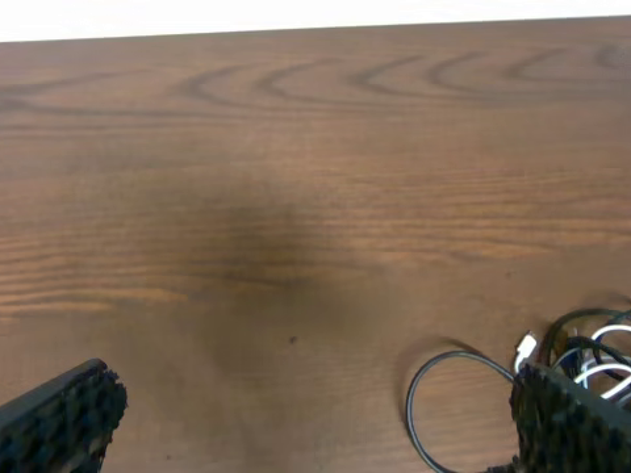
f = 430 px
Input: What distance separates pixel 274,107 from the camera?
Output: Roughly 0.474 m.
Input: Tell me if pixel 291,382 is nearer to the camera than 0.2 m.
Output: Nope.
